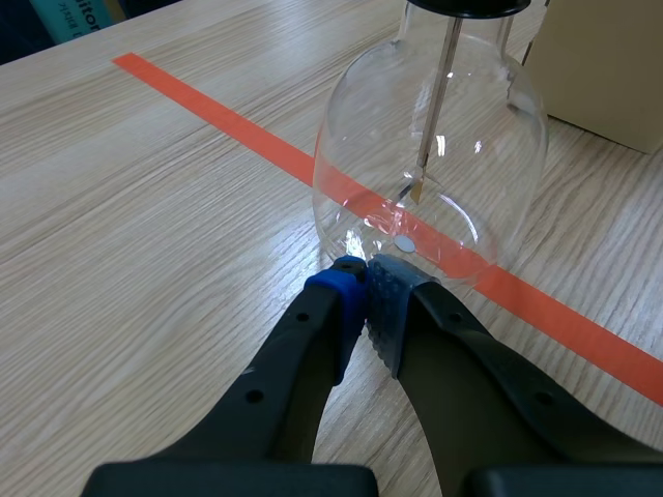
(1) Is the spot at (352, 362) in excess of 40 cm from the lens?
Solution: no
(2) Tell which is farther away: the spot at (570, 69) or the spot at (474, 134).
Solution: the spot at (570, 69)
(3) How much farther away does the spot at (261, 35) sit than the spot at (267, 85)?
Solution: 5.1 cm
